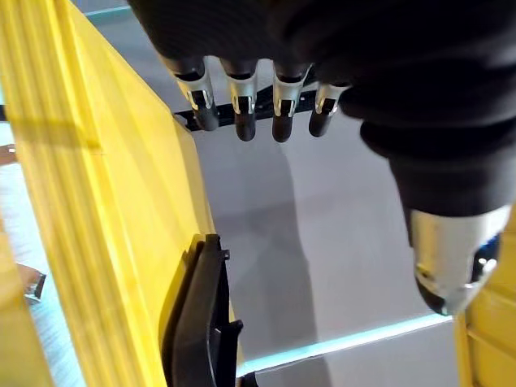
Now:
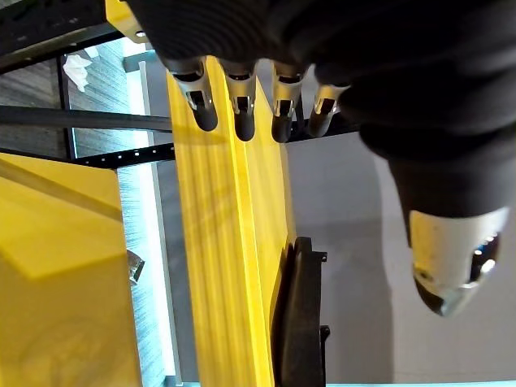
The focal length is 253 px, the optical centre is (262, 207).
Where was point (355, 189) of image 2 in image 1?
[268, 174]
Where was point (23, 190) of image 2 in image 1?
out of view
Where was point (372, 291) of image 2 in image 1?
[292, 267]
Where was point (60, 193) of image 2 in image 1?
out of view
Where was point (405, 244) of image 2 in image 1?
[316, 221]
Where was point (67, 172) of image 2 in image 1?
out of view
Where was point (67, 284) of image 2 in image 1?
out of view
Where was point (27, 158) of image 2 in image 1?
out of view
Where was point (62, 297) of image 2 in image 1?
out of view
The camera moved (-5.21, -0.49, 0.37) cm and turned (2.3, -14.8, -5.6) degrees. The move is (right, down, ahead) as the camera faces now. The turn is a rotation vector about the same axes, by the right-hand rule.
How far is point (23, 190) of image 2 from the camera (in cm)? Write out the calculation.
Same point in image 1: out of view, so can't triangulate
Depth by eye ≈ 40.7 cm
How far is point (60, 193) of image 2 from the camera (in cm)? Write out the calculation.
Same point in image 1: out of view, so can't triangulate
Depth by eye ≈ 47.2 cm
